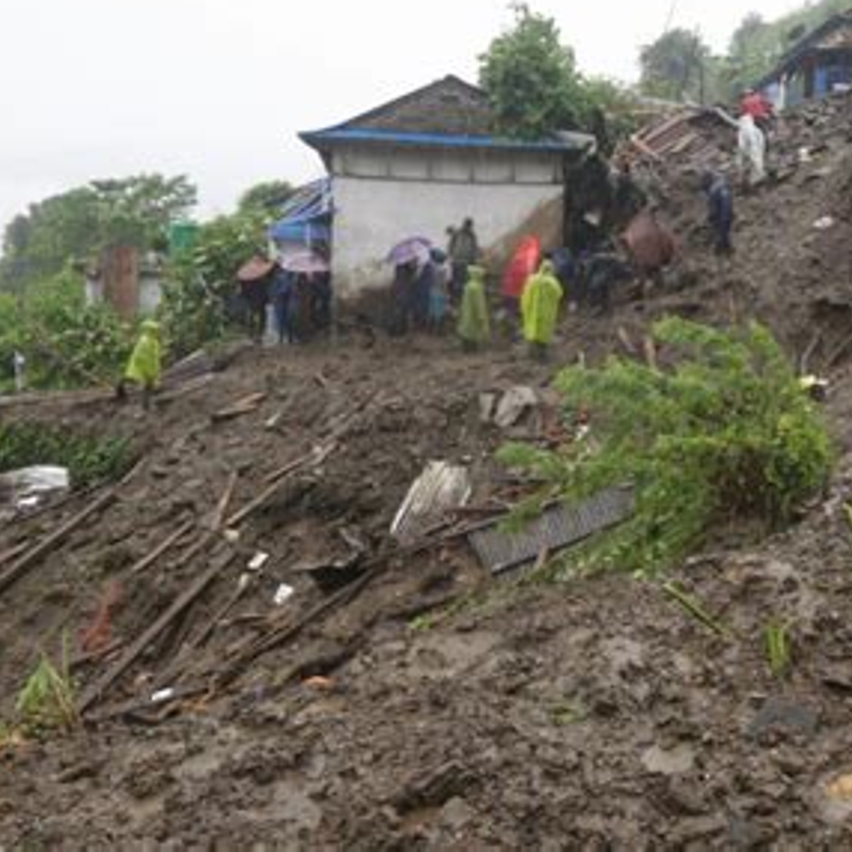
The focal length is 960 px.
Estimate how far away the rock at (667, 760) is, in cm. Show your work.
Opposite edges: (640, 761), (695, 759)
Actual size ≈ 18.5 cm
Size in the image = √((695 − 640)² + (761 − 759)²) = 55 px
Distance from the camera = focal length × actual size ÷ size in the image = 960 × 18.5 ÷ 55 = 322.9 cm
